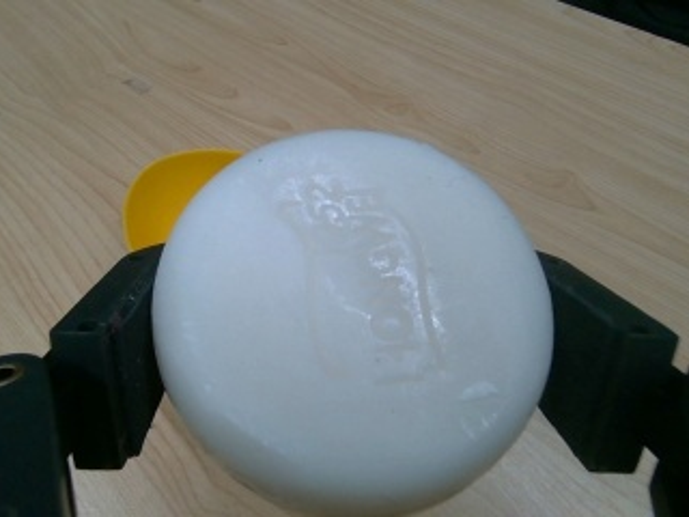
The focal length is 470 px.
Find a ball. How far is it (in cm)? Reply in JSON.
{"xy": [352, 313], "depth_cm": 7.1}
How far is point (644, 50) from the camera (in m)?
0.315
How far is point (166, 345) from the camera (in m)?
0.075
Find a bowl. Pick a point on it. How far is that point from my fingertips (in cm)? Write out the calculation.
Where the fingertips would meet: at (335, 294), depth ≈ 11.2 cm
Bowl: at (166, 192), depth ≈ 20.1 cm
Ahead = object depth − fingertip depth = 20.1 − 11.2 = 8.9 cm
Right of the fingertips ≈ -6.5 cm
Down from the fingertips ≈ -3.7 cm
Total distance = √(ahead² + right² + down²) = √(8.9² + (-6.5)² + (-3.7)²) = 11.6 cm
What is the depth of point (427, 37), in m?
0.334
